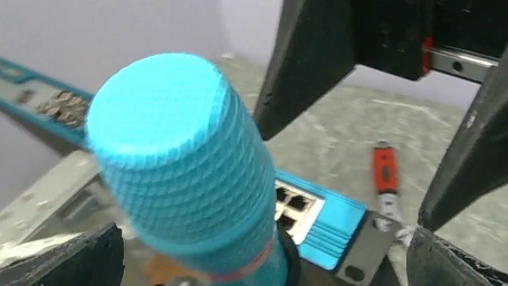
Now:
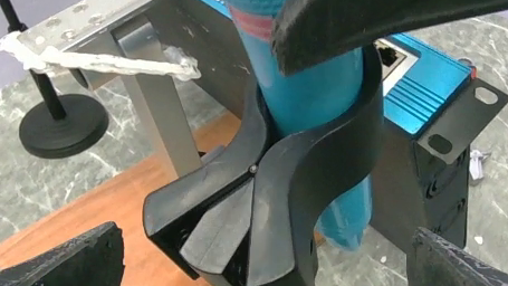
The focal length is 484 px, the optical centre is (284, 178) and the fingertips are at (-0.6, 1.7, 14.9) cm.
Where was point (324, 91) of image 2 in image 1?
out of view
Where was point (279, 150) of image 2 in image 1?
out of view
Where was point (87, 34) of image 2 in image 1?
[38, 222]
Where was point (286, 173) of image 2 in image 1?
out of view
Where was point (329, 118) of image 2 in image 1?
out of view
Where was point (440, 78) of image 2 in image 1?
[343, 218]
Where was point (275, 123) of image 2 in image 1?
out of view
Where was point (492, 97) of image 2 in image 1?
[388, 225]
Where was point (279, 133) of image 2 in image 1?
out of view
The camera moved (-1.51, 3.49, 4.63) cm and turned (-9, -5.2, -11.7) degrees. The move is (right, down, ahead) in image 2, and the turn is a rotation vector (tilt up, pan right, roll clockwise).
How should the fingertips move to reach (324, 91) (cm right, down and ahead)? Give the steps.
Same point in image 1: out of view, so can't triangulate
Depth ≈ 14.3 cm
Right of the camera = (x − centre x) × depth ÷ focal length = (324 − 284) × 14.3 ÷ 484 = 1.2 cm
Down from the camera = (y − centre y) × depth ÷ focal length = (91 − 178) × 14.3 ÷ 484 = -2.6 cm
From the fingertips = (right, down, depth) − fingertips = (1.2, -2.6, 14.3) − (-0.6, 1.7, 14.9) = (1.8, -4.3, -0.6) cm
Between the fingers? no
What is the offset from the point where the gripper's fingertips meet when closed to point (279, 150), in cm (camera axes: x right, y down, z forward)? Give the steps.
Same point in image 1: out of view, so can't triangulate
Depth ≈ 14.9 cm
Right of the camera = (x − centre x) × depth ÷ focal length = (279 − 284) × 14.9 ÷ 484 = -0.2 cm
Down from the camera = (y − centre y) × depth ÷ focal length = (150 − 178) × 14.9 ÷ 484 = -0.9 cm
From the fingertips = (right, down, depth) − fingertips = (-0.2, -0.9, 14.9) − (-0.6, 1.7, 14.9) = (0.4, -2.6, 0.0) cm
Between the fingers? no
